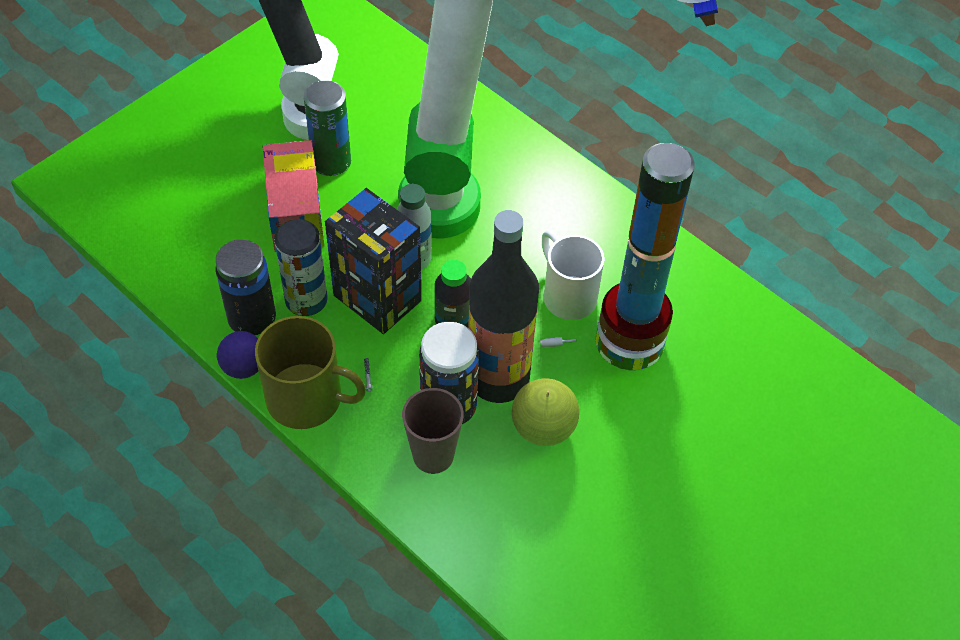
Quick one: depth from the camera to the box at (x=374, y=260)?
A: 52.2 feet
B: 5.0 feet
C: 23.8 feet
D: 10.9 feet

B

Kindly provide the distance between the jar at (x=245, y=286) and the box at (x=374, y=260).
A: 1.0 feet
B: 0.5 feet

B

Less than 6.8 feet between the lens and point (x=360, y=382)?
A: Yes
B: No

A

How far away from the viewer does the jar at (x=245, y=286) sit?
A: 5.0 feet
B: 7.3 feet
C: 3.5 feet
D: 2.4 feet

A

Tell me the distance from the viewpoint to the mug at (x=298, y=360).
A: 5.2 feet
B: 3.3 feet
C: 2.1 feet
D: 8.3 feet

A

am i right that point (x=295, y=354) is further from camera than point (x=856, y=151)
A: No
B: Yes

A

